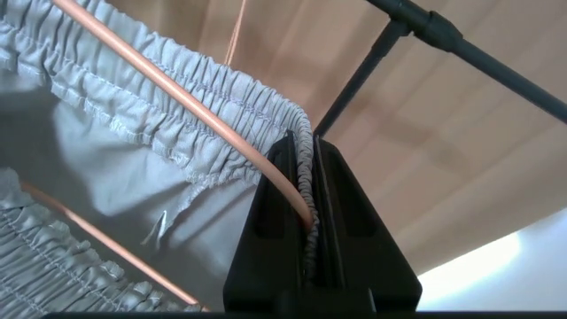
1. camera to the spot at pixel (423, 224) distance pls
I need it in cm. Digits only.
92.3
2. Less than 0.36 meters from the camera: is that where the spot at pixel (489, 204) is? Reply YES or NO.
NO
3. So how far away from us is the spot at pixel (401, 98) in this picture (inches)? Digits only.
28.2
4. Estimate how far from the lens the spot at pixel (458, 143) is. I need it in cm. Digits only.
72.2
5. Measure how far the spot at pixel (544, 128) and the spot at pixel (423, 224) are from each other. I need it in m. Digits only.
0.430
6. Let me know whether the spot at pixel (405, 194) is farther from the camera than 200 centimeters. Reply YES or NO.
NO
